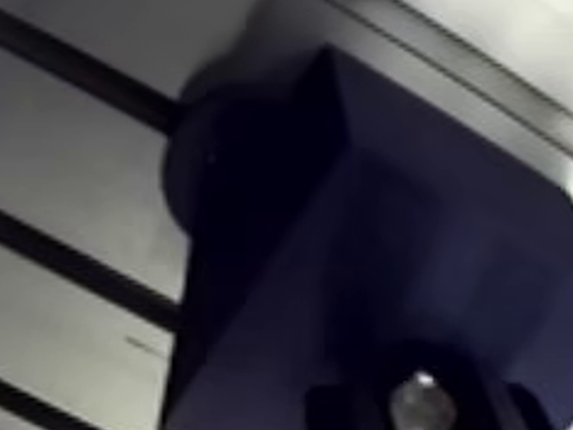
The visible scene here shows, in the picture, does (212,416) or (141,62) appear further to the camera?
(141,62)

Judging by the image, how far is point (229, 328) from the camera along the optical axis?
0.574 feet

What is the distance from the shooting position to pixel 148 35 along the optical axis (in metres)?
0.227

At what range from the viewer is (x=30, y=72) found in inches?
9.05

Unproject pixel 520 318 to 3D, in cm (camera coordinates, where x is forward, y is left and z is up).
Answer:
(17.6, -4.5, -1.9)

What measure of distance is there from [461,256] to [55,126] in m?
0.116

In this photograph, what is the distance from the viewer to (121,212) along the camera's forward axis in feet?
0.803

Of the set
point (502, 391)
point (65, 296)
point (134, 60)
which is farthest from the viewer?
point (65, 296)

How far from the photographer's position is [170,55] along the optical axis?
229 millimetres

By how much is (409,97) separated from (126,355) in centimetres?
10.8

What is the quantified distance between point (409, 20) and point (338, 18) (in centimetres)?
1.9

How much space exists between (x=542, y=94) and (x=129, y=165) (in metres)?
0.107

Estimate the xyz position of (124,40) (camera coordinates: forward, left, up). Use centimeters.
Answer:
(22.7, 3.9, 4.3)

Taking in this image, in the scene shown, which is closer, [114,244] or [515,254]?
[515,254]

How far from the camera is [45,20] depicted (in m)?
0.224

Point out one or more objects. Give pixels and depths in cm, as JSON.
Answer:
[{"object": "blue block", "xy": [370, 251], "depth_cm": 16.9}]

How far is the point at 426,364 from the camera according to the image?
0.573 ft

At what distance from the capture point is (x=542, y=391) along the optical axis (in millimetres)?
182
